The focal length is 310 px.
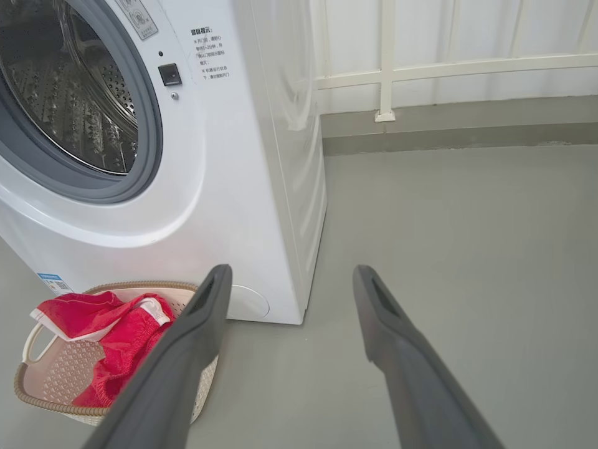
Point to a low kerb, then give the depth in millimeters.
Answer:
(476, 127), 971 millimeters

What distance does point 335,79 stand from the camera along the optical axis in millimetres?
1023

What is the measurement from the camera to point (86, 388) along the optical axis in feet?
1.600

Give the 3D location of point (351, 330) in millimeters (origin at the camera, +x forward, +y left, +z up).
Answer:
(541, -91, -188)

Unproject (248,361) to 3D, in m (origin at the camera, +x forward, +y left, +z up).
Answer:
(0.519, 0.087, -0.237)

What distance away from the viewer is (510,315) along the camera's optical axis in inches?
20.59

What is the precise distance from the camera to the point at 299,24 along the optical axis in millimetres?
494

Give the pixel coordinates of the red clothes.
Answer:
(103, 330)

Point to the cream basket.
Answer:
(52, 375)

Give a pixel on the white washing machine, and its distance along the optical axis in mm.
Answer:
(233, 174), 364 mm

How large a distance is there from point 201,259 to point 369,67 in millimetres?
888

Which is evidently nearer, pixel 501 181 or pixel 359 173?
pixel 501 181

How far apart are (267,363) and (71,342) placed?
12.46 inches

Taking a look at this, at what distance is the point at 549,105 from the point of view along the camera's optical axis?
1028mm

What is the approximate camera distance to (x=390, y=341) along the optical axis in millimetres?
73

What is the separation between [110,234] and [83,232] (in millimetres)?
52

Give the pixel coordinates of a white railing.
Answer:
(476,63)

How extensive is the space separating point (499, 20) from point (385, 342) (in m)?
1.214

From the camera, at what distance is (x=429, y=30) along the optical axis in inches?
37.86

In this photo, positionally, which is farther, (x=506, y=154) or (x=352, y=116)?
(x=352, y=116)

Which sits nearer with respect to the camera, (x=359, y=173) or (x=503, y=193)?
(x=503, y=193)

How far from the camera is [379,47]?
97.9 centimetres
